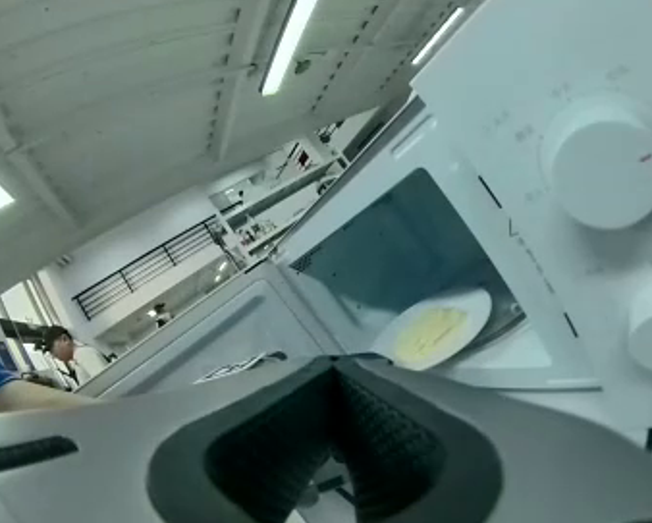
1. What's the range from the camera to point (191, 43)? Reply in plain English.
About 1.69 m.
2. What's the range from the camera to the plate near (477, 307)? Reply in plain English.
About 0.28 m.
3. What's the range from the camera to point (543, 4)? Reply in plain English.
About 0.05 m.
4. What's the range from the camera to point (211, 176)? Reply in plain English.
About 3.22 m.
5. What's the range from the camera to point (564, 365)? Reply in plain English.
About 0.16 m.
6. What's the range from the camera to point (461, 2)? Reply in plain English.
About 2.77 m.
7. What's the difference between how far point (280, 195) is and how far point (58, 211) is from the camera? Reply in plain English.
Point (280, 195) is farther by 1.17 m.
8. Give an estimate of the distance between point (564, 365) and the plate near (477, 307). Reply in plain English.
0.12 m
